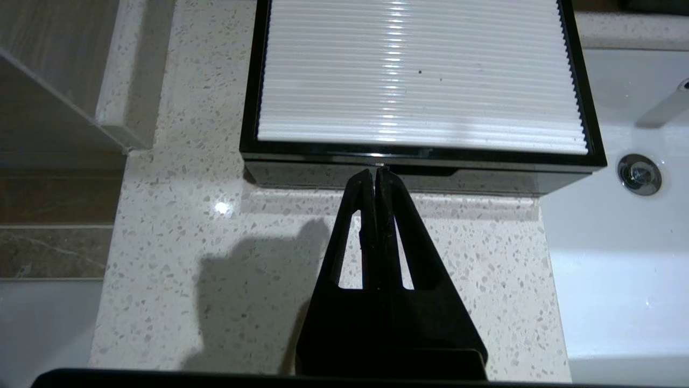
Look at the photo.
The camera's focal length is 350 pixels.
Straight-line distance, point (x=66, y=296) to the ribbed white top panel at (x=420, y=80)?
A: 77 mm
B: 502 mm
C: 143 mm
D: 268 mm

B

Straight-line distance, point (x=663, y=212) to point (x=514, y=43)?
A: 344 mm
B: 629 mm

A

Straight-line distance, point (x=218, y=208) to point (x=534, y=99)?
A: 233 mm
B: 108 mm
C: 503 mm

A

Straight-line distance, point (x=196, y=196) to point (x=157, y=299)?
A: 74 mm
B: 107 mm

A

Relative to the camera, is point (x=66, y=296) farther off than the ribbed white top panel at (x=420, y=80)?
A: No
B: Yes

B

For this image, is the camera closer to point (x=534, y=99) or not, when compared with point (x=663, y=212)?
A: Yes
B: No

A

